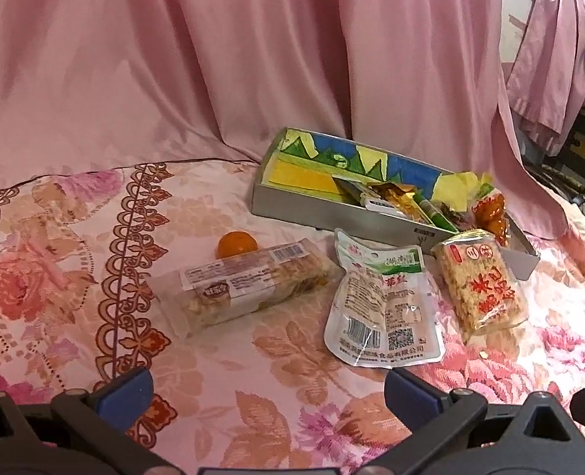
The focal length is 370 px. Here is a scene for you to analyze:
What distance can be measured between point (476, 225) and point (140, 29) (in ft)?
1.831

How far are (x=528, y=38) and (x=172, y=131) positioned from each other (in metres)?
0.863

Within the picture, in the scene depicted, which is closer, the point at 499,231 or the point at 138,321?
the point at 138,321

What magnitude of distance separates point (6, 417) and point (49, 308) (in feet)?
0.577

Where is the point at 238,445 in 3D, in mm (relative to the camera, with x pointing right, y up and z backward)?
(-28, -112, -170)

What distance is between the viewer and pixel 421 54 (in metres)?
0.507

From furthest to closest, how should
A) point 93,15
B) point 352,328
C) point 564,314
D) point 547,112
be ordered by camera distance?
point 547,112
point 93,15
point 564,314
point 352,328

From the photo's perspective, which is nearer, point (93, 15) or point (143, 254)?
point (143, 254)

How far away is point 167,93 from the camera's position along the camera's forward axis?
0.503 metres

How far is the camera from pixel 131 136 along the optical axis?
0.461 meters

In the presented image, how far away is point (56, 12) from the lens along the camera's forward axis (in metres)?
0.364

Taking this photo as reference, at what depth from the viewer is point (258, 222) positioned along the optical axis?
368 millimetres

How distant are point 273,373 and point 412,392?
0.422ft

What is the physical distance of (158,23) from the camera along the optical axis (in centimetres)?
42.9

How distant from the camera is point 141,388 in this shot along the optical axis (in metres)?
0.109

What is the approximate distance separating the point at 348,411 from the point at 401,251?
19.7 cm

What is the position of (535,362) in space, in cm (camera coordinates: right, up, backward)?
(23.7, -11.1, -27.3)

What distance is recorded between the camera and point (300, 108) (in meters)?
0.558

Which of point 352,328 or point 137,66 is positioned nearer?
point 352,328

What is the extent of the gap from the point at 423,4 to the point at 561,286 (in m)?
0.474

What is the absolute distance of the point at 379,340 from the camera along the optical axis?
10.38 inches

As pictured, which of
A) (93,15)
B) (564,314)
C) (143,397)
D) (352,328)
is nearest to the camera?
(143,397)

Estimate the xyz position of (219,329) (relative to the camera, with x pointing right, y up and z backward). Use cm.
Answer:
(-4.9, -6.2, -23.5)
